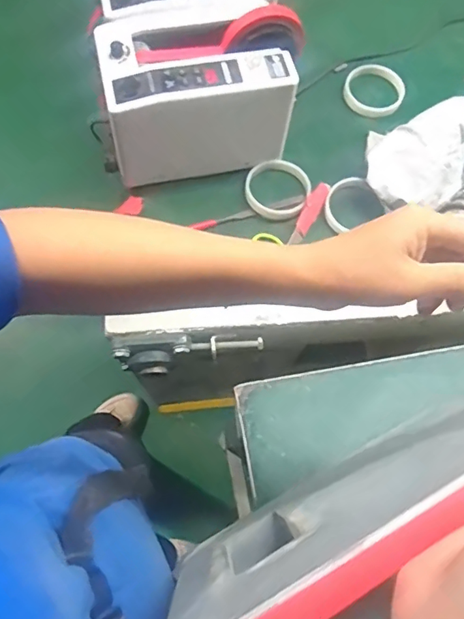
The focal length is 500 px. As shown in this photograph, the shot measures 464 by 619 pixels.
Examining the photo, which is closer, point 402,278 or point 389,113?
point 402,278

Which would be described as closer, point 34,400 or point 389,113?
point 389,113

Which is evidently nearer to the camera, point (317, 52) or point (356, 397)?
point (356, 397)

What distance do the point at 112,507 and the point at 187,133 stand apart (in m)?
0.404

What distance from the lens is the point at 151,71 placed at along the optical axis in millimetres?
529

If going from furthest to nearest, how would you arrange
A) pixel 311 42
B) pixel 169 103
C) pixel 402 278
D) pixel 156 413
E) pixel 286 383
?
pixel 156 413, pixel 311 42, pixel 286 383, pixel 169 103, pixel 402 278

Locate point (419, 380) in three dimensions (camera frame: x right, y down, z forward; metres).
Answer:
(0.222, 0.083, 0.596)

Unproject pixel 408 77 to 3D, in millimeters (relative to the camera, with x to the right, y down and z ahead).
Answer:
(258, -339, 710)

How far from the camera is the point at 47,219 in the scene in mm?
290

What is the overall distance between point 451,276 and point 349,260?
53mm

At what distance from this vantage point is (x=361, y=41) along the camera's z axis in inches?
31.13

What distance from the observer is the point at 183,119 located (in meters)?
0.551

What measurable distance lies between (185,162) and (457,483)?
48.9 cm

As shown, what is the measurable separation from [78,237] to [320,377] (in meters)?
0.373

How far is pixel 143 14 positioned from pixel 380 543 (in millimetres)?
572

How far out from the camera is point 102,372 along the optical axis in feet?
4.253

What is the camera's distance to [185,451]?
124.3cm

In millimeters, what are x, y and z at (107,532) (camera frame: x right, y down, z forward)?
(-102, 182, 420)

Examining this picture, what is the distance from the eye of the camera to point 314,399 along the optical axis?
0.580 m

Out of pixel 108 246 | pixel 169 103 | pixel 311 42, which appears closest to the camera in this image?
pixel 108 246

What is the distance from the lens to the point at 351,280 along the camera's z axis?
266 millimetres

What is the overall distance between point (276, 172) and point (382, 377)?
0.292 metres

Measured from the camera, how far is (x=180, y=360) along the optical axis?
1.991ft
